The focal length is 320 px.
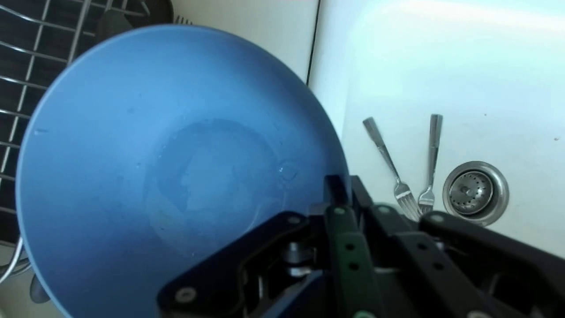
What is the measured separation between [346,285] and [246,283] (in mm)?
31

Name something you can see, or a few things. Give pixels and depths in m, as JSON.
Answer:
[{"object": "bowl", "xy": [212, 154], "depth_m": 0.226}, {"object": "sink", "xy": [463, 79], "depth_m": 0.544}]

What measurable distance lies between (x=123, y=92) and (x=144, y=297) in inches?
4.69

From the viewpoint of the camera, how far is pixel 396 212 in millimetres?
128

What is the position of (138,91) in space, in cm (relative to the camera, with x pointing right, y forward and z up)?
(-8.5, 18.9, 4.1)

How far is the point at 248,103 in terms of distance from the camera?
0.661ft

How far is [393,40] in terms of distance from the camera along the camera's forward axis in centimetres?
54.0

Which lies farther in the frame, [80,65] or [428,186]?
[428,186]

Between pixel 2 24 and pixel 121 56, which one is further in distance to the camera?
pixel 2 24

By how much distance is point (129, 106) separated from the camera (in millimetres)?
193

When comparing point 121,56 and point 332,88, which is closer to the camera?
point 121,56

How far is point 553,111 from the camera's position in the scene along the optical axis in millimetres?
549

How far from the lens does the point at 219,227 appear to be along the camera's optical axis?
22.7cm

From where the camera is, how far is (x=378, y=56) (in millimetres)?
541

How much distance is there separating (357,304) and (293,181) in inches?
5.70

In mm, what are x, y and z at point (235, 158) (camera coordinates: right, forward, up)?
(-35, 225, 2)

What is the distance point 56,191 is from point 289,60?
10.13 inches

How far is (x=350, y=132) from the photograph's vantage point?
0.541 meters
